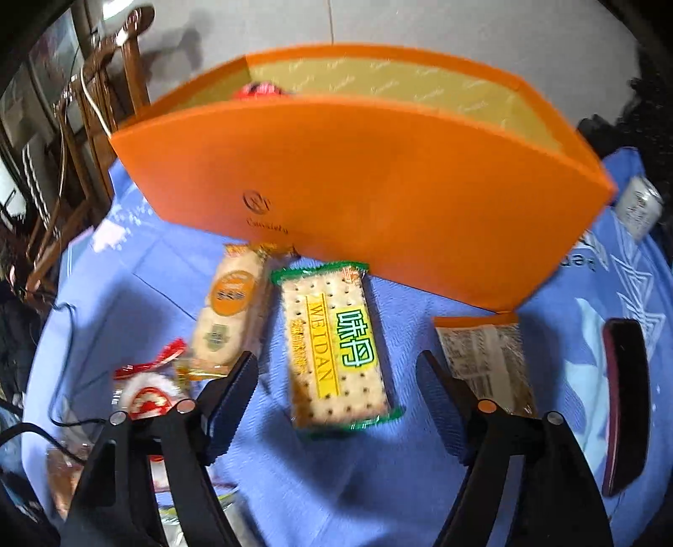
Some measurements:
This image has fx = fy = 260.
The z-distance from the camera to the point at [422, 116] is 7.0cm.
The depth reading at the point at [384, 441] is 12.2cm.
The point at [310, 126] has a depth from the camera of 8.9cm.
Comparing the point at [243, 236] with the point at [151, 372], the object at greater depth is the point at [243, 236].
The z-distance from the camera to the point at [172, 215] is 20.6cm.
